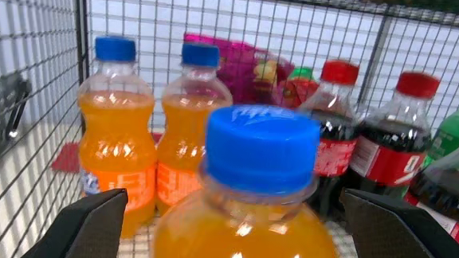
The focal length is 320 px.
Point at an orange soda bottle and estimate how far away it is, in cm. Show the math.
Position in the image: (190, 99)
Edges: (157, 204), (217, 47)
Apparent size = √((217 − 157)² + (204 − 47)²) = 168 px
Real size ≈ 14.2 cm
Distance = focal length × real size ÷ apparent size = 320 × 14.2 ÷ 168 = 27.0 cm
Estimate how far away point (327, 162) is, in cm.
27.5
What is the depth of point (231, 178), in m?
0.075
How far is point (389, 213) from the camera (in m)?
0.077
